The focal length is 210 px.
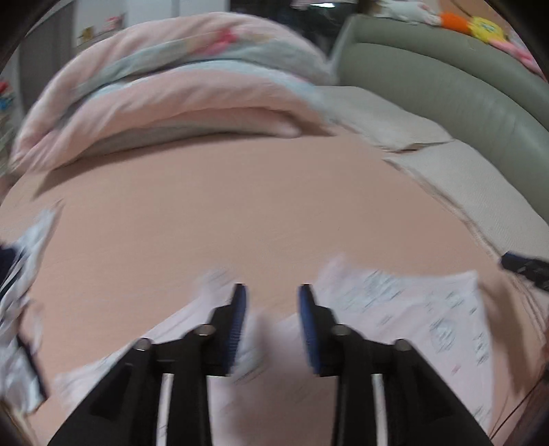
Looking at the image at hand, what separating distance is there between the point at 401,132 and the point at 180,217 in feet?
1.89

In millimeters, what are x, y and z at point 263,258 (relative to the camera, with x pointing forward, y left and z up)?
(220, 8, -25)

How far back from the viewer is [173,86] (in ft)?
0.99

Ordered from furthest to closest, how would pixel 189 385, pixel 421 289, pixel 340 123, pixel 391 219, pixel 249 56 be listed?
pixel 340 123
pixel 249 56
pixel 391 219
pixel 421 289
pixel 189 385

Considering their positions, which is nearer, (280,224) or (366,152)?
(280,224)

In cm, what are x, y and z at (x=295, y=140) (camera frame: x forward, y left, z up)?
(40.2, -4.9, 19.1)

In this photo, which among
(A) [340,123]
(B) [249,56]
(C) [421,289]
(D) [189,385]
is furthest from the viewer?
(A) [340,123]

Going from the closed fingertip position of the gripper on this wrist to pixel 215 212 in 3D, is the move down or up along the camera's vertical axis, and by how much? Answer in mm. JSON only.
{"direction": "up", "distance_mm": 62}

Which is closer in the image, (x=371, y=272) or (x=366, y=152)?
(x=371, y=272)

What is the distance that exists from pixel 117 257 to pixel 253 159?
0.26 m

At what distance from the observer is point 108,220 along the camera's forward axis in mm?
245

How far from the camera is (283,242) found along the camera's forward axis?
0.23 meters

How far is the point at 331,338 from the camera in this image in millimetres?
77

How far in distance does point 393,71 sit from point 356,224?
0.94 meters

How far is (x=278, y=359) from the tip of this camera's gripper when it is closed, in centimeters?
6.8

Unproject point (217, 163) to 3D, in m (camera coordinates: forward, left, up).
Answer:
(0.335, 0.090, 0.119)

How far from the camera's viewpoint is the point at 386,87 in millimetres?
718

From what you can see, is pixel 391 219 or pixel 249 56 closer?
pixel 391 219

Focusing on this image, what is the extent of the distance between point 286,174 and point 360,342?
0.28m

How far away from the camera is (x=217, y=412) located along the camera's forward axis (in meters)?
0.12

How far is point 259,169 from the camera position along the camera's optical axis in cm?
32.3

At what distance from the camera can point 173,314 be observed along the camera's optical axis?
0.17 m

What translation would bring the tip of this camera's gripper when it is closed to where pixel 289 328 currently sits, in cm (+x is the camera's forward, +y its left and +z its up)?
(3.9, -1.6, -4.5)

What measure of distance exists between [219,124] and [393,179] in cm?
35.7

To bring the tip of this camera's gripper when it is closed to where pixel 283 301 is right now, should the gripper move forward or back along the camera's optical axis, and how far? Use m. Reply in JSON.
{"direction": "forward", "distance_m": 0.059}

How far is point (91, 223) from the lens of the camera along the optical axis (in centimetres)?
24.0

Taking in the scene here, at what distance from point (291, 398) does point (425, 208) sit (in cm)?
33.9
